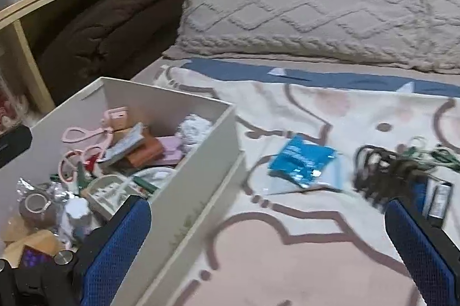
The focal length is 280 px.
1. What would you say the width of the blue packet near (302,161) is?
Options: 6cm | 13cm | 61cm | 28cm
6cm
